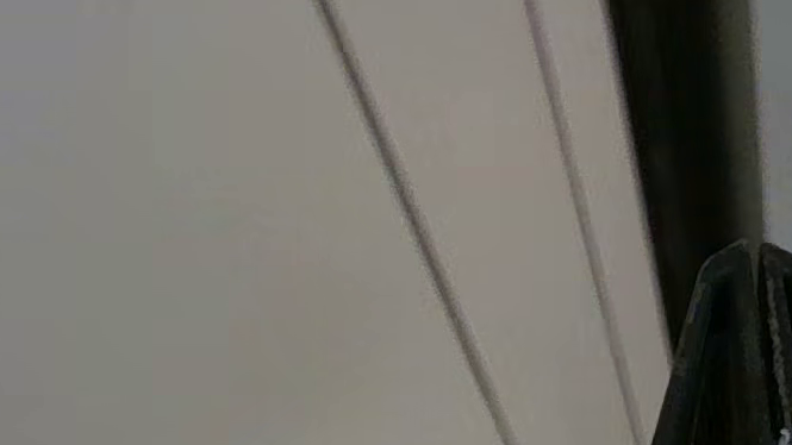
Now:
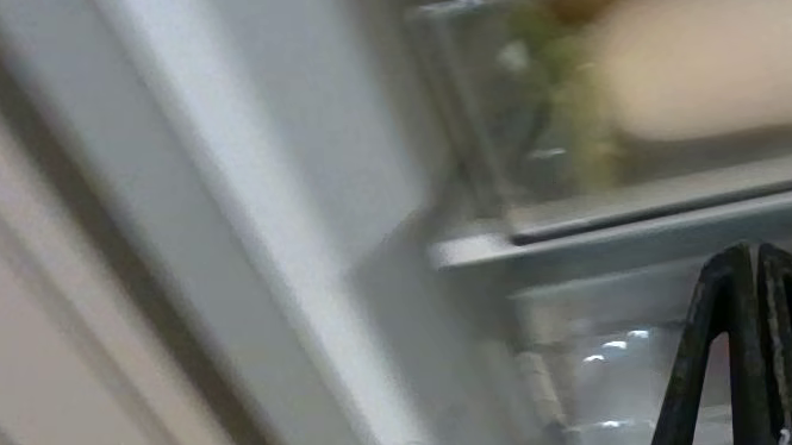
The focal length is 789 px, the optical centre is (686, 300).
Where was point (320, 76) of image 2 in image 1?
out of view
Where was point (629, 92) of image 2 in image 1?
out of view
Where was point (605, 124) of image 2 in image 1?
out of view
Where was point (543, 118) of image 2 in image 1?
out of view
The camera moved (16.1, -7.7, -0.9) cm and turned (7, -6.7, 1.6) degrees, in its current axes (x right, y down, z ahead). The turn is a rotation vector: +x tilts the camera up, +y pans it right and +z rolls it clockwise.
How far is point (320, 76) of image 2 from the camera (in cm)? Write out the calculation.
Match in image 1: out of view, so can't triangulate
Estimated depth ≈ 19.6 cm
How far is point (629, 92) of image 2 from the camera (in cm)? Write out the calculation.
Match in image 1: out of view, so can't triangulate
Estimated depth ≈ 20.7 cm
